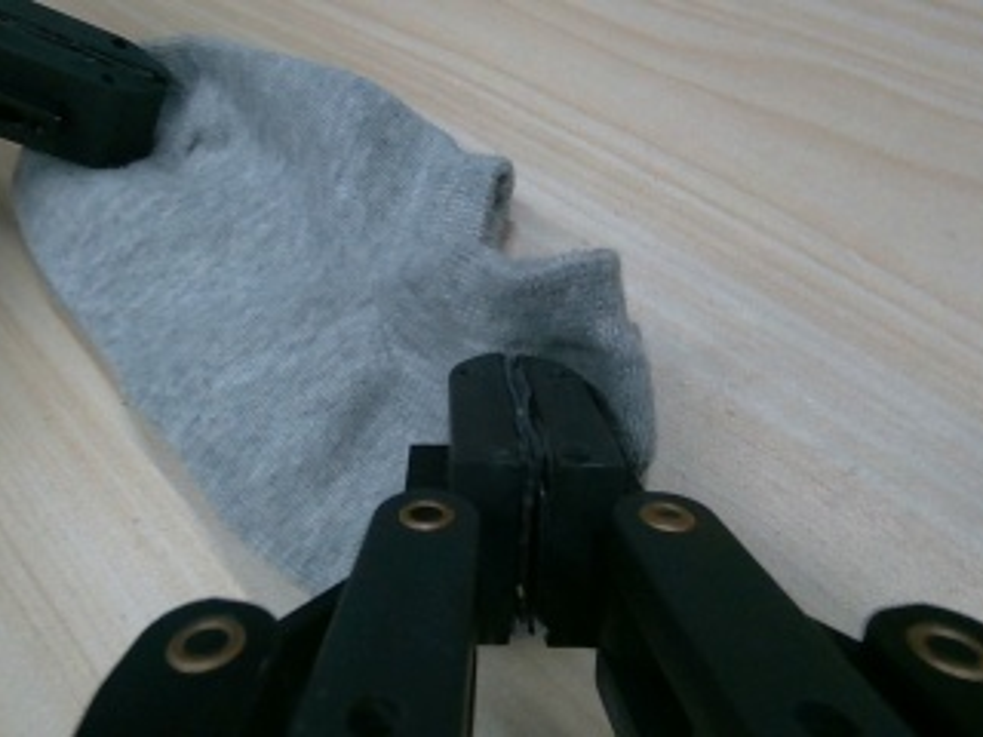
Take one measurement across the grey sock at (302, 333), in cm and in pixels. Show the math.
Actual size ~ 7.5 cm
Edges: (169, 440), (509, 167)
Size in the image = sqrt((509 - 169)**2 + (440 - 167)**2) = 436 px
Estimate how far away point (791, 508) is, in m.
0.110
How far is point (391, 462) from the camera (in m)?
0.104
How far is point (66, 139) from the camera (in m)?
0.150
